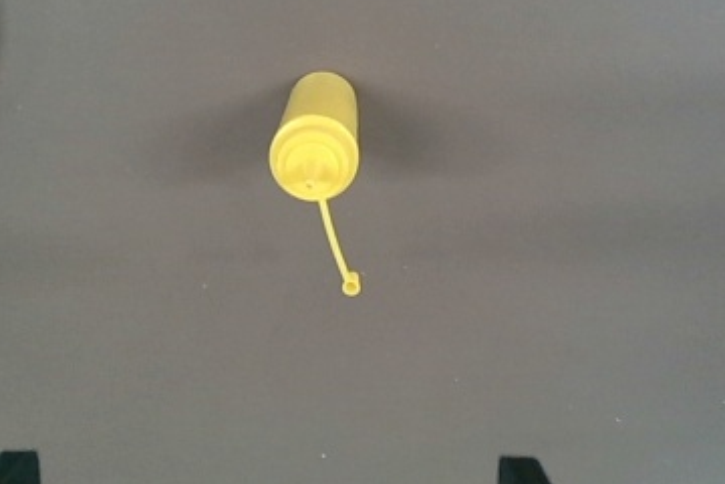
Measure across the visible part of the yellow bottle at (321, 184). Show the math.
Actual span ≈ 3.7 cm
Endpoints: (278, 184), (349, 184)
Span in pixels = 349 − 278 = 71 px
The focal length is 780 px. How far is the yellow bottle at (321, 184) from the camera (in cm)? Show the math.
Distance from the camera = focal length × actual span / span in pixels = 780 × 3.7 / 71 = 40.6 cm
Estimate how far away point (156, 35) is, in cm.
53.4
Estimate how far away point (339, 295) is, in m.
0.597
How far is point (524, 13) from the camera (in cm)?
52.0
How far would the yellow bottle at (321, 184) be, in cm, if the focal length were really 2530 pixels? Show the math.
Distance from the camera = focal length × actual span / span in pixels = 2530 × 3.7 / 71 = 131.8 cm
